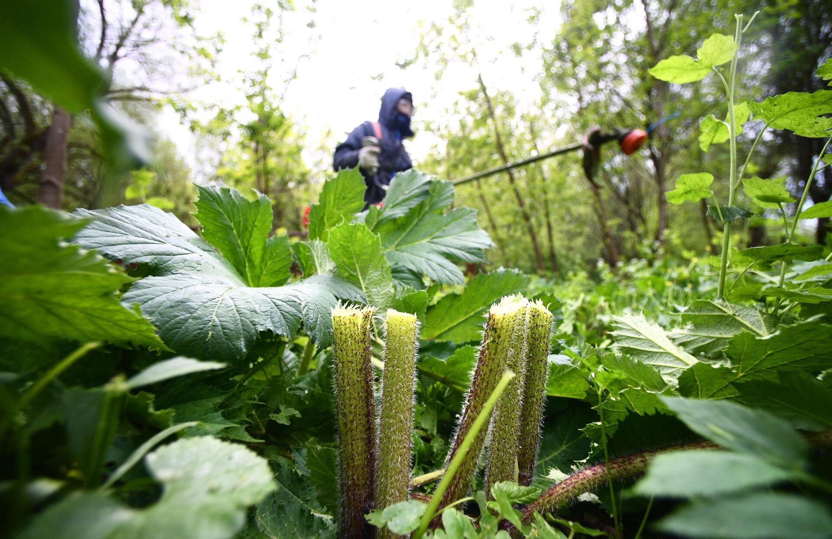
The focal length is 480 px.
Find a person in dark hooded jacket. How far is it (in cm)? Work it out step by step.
Location: (387, 146)
Endpoints: (364, 201), (404, 89)
Apparent size = sqrt((404 - 364)^2 + (201 - 89)^2) = 119 px
Real size: about 84.8 cm
Depth = focal length * real size / apparent size = 480 * 84.8 / 119 = 342.1 cm
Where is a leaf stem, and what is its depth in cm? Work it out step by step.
Location: (732, 162)
Endpoints: (719, 297), (737, 15)
Apparent size = sqrt((737 - 719)^2 + (297 - 15)^2) = 283 px
Real size: about 46.2 cm
Depth = focal length * real size / apparent size = 480 * 46.2 / 283 = 78.4 cm
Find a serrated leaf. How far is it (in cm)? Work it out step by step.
Location: (207, 287)
Endpoints: (77, 235), (329, 337)
Apparent size = sqrt((329 - 77)^2 + (337 - 235)^2) = 272 px
Real size: about 36.7 cm
Depth = focal length * real size / apparent size = 480 * 36.7 / 272 = 64.8 cm
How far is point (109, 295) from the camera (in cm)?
52.2
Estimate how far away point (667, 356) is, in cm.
75.2
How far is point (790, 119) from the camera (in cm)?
72.1
